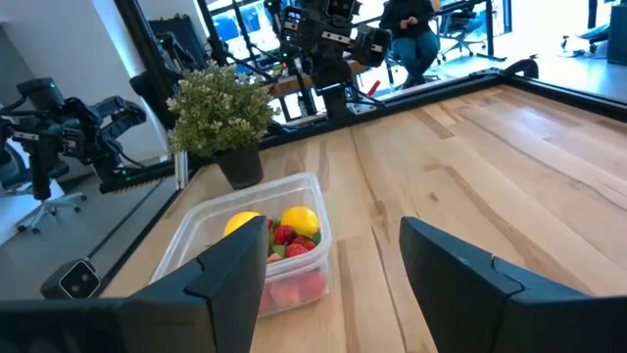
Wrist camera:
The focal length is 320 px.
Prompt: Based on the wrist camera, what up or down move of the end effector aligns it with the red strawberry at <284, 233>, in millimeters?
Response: down: 130 millimetres

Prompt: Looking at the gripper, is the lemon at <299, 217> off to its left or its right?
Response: left

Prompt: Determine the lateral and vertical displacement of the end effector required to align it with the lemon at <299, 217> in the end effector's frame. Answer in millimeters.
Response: left: 26 millimetres, down: 120 millimetres

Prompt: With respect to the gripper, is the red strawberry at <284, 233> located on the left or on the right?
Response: left

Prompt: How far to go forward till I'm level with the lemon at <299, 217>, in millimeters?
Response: 235 millimetres

